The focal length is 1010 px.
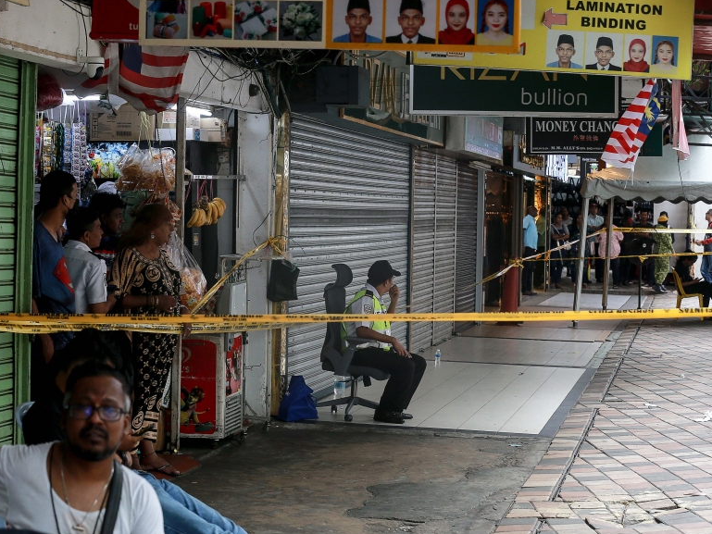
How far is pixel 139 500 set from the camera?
3.05 m

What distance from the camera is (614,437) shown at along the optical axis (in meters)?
8.74

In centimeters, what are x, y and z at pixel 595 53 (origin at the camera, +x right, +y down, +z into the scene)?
(182, -163, 769)

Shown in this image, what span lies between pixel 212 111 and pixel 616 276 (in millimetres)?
22923

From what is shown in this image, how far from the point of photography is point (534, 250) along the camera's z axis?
2418 cm

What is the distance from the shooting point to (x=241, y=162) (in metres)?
8.85

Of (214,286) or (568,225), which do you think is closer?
(214,286)

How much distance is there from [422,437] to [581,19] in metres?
3.69

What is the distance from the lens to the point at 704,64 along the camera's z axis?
643 inches

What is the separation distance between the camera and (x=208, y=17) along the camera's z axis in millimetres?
5477

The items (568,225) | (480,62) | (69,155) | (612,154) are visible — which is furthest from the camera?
(568,225)

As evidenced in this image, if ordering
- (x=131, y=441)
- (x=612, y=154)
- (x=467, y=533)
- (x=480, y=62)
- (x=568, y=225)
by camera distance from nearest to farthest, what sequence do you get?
(x=131, y=441), (x=467, y=533), (x=480, y=62), (x=612, y=154), (x=568, y=225)

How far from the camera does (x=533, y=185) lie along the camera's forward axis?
88.4 feet

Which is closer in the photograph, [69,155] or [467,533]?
[467,533]

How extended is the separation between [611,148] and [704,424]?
3.84m

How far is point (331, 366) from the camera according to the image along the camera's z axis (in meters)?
9.28

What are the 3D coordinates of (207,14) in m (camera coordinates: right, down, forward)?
(-0.81, -1.37, 5.48)

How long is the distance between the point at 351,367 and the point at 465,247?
9111mm

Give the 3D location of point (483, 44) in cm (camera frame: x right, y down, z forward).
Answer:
(69, -120, 547)

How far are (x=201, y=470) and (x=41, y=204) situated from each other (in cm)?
233

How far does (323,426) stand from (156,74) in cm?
371

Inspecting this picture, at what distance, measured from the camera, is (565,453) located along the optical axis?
8.06 meters

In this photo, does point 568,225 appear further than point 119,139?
Yes
